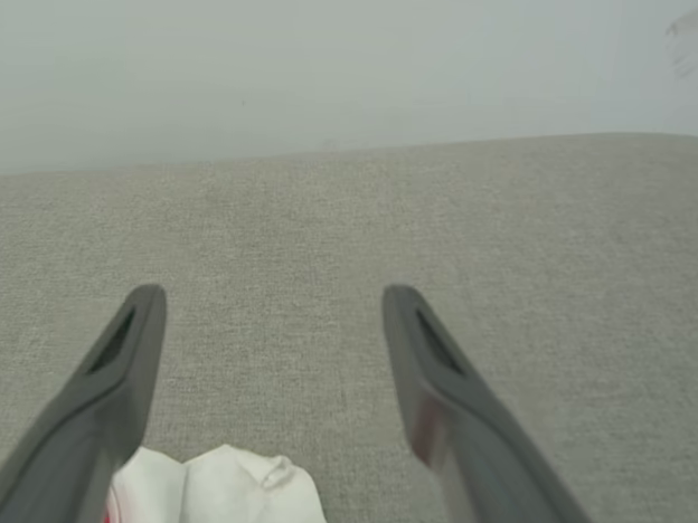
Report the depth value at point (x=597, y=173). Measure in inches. 15.4 inches
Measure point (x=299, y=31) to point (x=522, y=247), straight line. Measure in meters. 0.338 meters
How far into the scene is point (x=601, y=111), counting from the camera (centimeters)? 60.8 centimeters
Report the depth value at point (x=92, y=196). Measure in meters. 0.375 meters
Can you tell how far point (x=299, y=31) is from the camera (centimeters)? 53.4 centimeters
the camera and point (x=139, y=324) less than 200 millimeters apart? Yep
